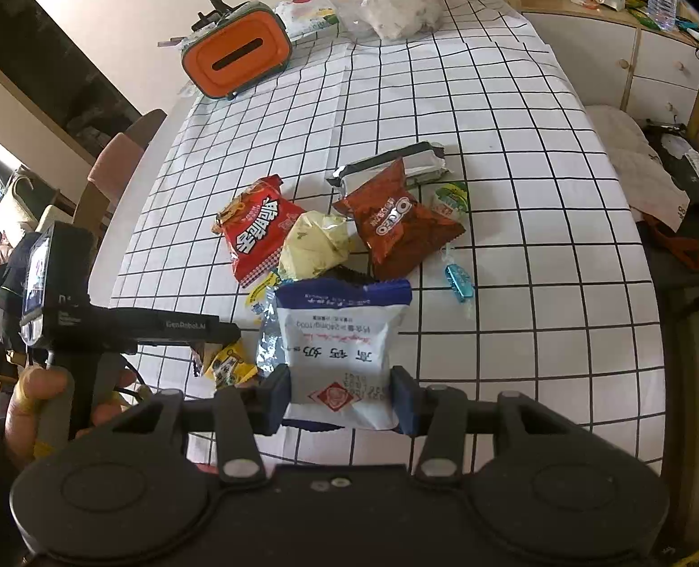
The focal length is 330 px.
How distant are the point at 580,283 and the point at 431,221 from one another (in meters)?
0.140

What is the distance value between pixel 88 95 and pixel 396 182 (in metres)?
3.592

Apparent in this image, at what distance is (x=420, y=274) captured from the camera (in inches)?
11.27

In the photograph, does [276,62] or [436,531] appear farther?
[276,62]

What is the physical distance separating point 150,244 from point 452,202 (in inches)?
16.47

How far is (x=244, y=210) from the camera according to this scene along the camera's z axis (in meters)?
0.343

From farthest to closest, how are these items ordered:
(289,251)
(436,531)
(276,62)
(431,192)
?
(276,62)
(431,192)
(289,251)
(436,531)

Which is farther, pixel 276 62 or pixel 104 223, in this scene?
pixel 104 223

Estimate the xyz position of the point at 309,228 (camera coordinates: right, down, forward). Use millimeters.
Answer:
(-33, -46, 272)

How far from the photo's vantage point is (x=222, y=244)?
380mm

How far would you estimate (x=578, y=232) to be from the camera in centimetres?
25.1

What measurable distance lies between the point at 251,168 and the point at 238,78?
24.6 cm

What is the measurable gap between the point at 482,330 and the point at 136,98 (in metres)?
1.379

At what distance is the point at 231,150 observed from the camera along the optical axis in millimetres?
462

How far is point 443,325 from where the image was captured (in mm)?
262

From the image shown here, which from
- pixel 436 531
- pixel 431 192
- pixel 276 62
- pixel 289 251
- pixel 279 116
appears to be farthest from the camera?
pixel 276 62

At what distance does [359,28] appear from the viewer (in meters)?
0.466

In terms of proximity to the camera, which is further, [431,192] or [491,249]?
[431,192]

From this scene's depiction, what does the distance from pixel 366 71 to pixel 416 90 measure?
111 millimetres

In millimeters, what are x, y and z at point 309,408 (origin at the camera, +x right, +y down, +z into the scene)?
(-17, 53, 135)

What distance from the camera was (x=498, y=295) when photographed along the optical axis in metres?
0.256

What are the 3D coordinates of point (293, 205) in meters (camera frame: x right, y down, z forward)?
(-0.057, -0.081, 0.334)

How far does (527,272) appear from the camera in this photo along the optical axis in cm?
25.5
